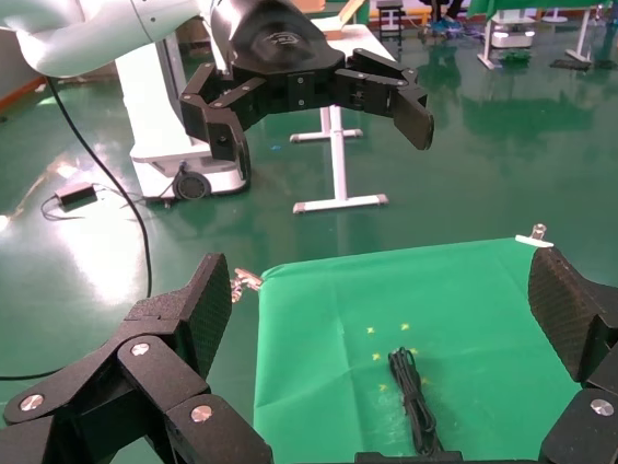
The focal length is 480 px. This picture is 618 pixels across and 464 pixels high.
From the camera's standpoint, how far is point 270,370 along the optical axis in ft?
2.406

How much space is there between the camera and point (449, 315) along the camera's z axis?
791 mm

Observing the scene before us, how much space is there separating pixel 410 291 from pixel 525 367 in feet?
0.788

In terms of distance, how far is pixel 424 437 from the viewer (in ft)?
1.971

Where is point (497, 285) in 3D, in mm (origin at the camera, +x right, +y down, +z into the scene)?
(343, 97, 841)

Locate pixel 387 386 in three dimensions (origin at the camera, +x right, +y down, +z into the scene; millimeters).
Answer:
(115, 225, 683)

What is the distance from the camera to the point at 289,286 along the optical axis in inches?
35.33

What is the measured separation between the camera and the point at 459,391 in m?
0.662

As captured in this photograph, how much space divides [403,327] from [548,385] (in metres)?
0.235

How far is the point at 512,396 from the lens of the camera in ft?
2.110

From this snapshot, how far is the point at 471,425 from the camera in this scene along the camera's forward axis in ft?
2.018

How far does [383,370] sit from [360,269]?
0.252 meters

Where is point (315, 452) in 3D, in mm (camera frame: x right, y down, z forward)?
(9, 283, 607)

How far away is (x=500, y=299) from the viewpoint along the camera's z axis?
31.87 inches

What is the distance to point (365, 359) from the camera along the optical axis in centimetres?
73.0
